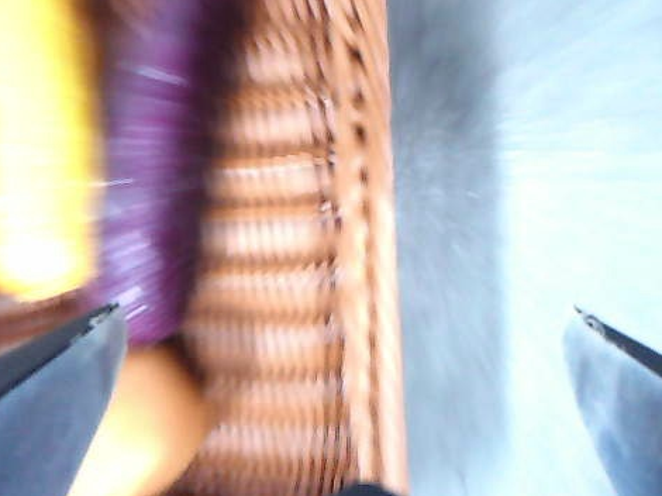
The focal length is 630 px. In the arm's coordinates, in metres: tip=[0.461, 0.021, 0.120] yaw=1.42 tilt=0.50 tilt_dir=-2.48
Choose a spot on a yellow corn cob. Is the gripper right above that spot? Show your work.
Yellow corn cob: pixel (19, 44)
Spot straight below the gripper: (460, 261)
Offset right in the picture: about -0.141 m
Offset up in the picture: about 0.073 m
Picture right, in the arm's axes = (cos(yaw), sin(yaw)) = (cos(1.42), sin(1.42)) = (0.150, 0.989)
Picture up, in the arm's axes = (-sin(yaw), cos(yaw)) = (-0.989, 0.150)
Move = offset right * picture right + offset up * picture up = -0.141 * (0.150, 0.989) + 0.073 * (-0.989, 0.150) = (-0.093, -0.128) m
Goal = tip + move = (0.461, 0.021) + (-0.093, -0.128) = (0.368, -0.107) m
Length of the move = sqrt((-0.093)^2 + (-0.128)^2) = 0.158 m
Lined up (within 0.02 m)? 0.158 >= 0.02, so no
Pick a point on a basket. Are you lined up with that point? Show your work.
Basket: pixel (295, 327)
Spot straight below the gripper: (460, 261)
Offset right in the picture: about -0.060 m
Offset up in the picture: about -0.028 m
Picture right, in the arm's axes = (cos(yaw), sin(yaw)) = (cos(1.42), sin(1.42)) = (0.150, 0.989)
Picture up, in the arm's axes = (-sin(yaw), cos(yaw)) = (-0.989, 0.150)
Move = offset right * picture right + offset up * picture up = -0.060 * (0.150, 0.989) + (-0.028) * (-0.989, 0.150) = (0.019, -0.064) m
Goal = tip + move = (0.461, 0.021) + (0.019, -0.064) = (0.480, -0.043) m
Length of the move = sqrt(0.019^2 + (-0.064)^2) = 0.067 m
Lined up (within 0.02 m)? 0.067 >= 0.02, so no
